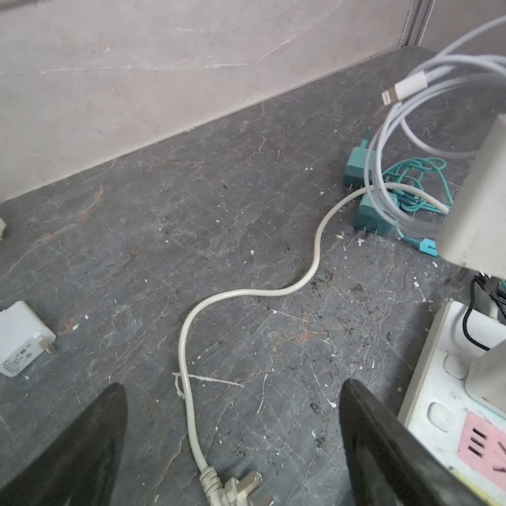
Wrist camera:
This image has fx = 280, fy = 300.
To slide the white charger block at (15,336) to the nearest side edge of the photo, which way should it move, right or left?
1. left 2. right
Answer:
1. left
Would a small leftward step of the gripper, as seen by the wrist camera, shrink its side-to-side gap to the white charger block at (15,336)?
1. no 2. yes
Answer:
2. yes
